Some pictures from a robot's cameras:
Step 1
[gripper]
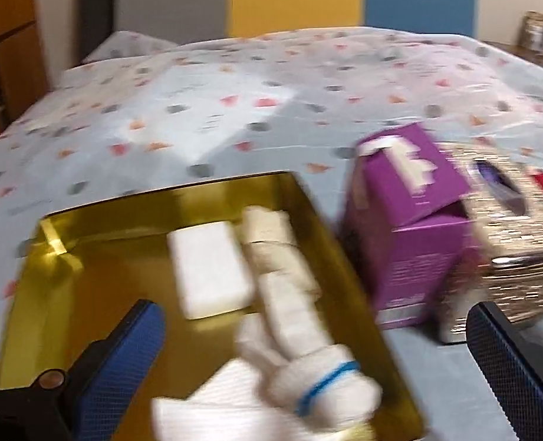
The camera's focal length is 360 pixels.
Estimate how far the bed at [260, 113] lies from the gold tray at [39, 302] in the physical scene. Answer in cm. 44.1
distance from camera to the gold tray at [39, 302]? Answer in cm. 28.9
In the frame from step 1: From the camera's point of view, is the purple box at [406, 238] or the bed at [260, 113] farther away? bed
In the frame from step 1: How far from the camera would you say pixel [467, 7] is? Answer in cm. 85.8
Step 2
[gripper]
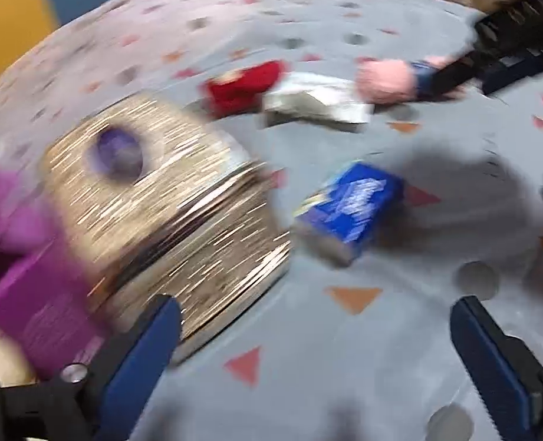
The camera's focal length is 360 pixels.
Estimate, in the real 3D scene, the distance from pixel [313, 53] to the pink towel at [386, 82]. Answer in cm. 17.2
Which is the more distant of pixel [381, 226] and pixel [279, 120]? pixel [279, 120]
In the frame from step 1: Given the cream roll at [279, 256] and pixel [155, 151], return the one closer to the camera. cream roll at [279, 256]
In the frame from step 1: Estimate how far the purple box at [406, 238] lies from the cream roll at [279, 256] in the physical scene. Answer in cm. 12.0
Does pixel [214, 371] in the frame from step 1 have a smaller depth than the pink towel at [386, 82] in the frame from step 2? Yes
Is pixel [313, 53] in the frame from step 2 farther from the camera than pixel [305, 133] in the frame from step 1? No
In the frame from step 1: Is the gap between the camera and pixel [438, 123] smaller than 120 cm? Yes
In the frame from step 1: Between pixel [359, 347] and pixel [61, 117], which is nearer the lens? pixel [359, 347]
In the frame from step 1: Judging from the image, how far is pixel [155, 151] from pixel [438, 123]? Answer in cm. 47.4
